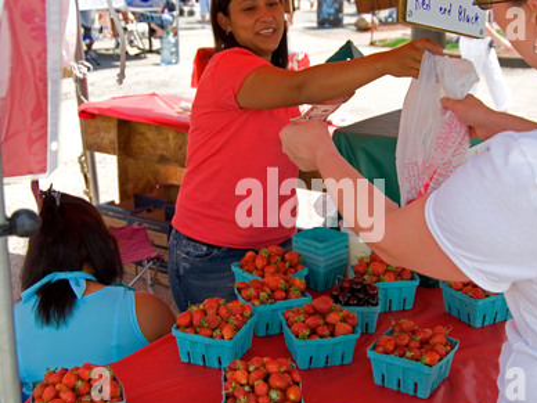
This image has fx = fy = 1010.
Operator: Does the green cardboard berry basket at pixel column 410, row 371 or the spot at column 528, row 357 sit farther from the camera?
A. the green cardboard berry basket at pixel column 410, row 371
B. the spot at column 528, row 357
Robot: A.
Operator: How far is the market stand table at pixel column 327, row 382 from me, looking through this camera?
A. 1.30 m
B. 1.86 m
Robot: B.
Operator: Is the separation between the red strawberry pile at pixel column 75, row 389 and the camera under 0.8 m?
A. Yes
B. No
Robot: B.
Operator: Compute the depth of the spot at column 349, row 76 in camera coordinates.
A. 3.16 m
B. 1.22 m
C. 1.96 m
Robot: C.
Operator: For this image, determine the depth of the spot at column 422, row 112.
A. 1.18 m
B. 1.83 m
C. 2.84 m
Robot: B.
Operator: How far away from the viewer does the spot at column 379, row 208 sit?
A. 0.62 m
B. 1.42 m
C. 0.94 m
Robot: B.
